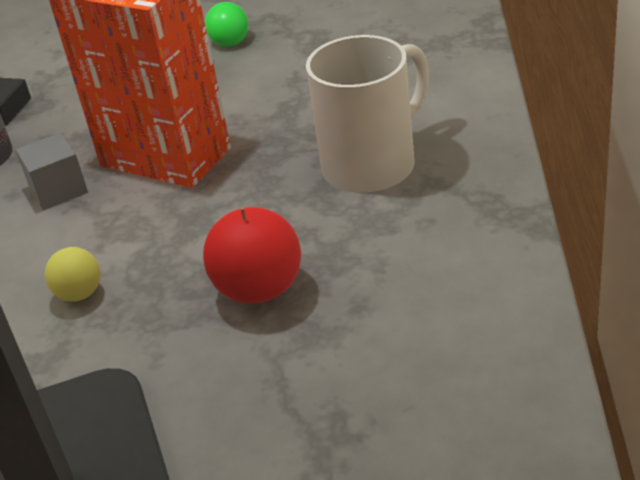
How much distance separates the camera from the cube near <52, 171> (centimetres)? About 86.8 centimeters from the camera.
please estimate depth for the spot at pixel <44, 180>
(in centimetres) That's 86.9 centimeters.
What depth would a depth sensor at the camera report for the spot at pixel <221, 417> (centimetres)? 68.4 centimeters, roughly.
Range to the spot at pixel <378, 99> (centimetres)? 79.7 centimeters.
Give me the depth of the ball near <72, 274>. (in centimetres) 76.3 centimeters or so.
